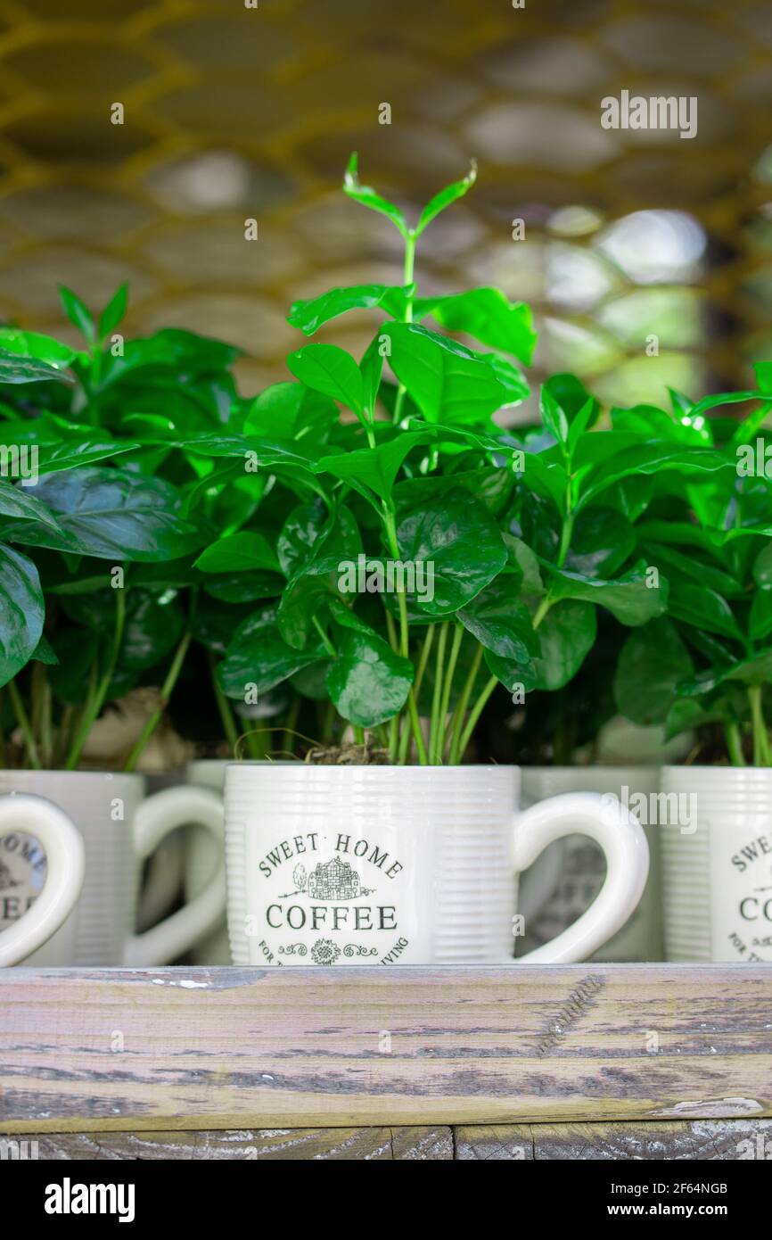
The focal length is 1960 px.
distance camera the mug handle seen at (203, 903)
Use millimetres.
631 mm
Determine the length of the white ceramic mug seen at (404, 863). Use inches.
4.7 in
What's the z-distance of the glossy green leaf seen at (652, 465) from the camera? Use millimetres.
550 mm
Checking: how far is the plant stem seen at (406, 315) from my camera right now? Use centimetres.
57.4 cm
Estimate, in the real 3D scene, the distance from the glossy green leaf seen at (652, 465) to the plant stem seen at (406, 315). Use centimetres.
8.6 cm
